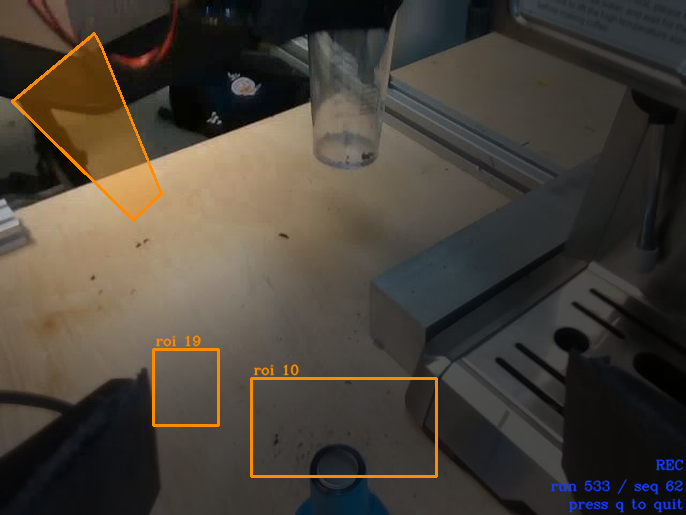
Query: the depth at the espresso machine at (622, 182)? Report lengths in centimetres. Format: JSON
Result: {"value_cm": 35.1}
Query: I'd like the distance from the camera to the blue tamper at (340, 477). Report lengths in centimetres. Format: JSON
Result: {"value_cm": 27.7}
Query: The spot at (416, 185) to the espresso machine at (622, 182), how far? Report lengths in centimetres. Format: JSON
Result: {"value_cm": 21.6}
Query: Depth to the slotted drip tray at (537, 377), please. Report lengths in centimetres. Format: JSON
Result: {"value_cm": 32.8}
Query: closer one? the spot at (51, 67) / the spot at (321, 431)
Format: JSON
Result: {"value": "spot at (321, 431)"}
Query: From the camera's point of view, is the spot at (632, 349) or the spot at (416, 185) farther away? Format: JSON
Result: {"value": "spot at (416, 185)"}
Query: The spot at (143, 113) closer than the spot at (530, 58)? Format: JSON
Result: {"value": false}
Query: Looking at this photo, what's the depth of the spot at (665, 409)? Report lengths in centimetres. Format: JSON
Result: {"value_cm": 8.4}
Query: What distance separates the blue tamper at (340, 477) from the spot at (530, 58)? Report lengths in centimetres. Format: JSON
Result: {"value_cm": 57.4}
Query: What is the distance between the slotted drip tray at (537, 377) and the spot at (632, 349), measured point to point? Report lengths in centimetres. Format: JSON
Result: {"value_cm": 5.5}
